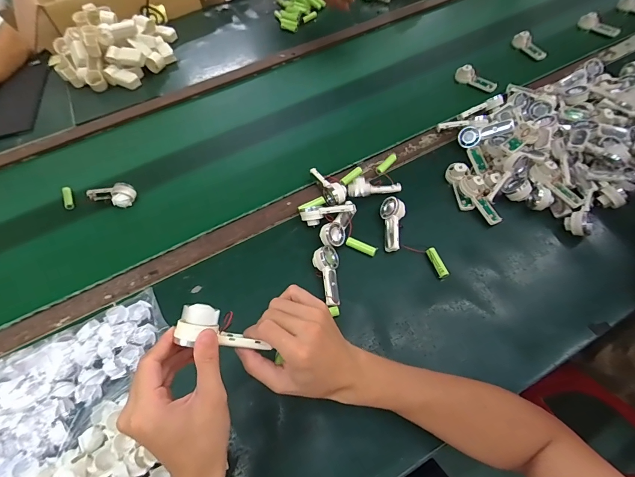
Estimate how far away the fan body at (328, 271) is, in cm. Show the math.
Endpoints: (326, 245), (328, 306)
Actual size ≈ 9.3 cm
Size in pixels = √((328 - 326)² + (306 - 245)²) = 61 px
Focal length ≈ 340 px
Distance from the camera = focal length × actual size / size in pixels = 340 × 9.3 / 61 = 51.8 cm
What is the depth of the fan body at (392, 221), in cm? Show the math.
Endpoints: (392, 196), (392, 252)
Actual size ≈ 9.2 cm
Size in pixels = 252 - 196 = 56 px
Distance from the camera = focal length × actual size / size in pixels = 340 × 9.2 / 56 = 55.9 cm
